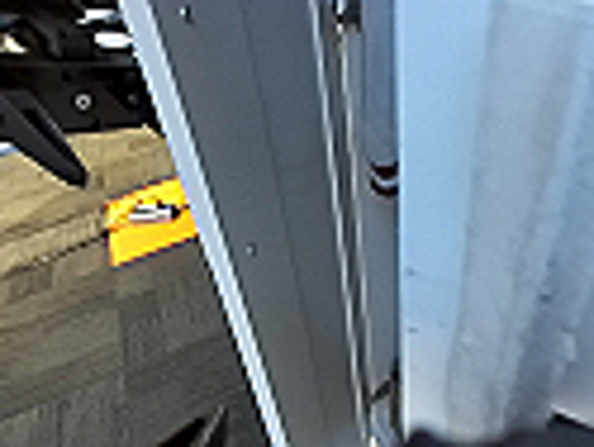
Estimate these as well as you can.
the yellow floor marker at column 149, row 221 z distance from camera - 6.4 feet
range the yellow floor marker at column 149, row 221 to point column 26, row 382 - 2.7 feet
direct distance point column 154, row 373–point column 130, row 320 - 0.9 feet
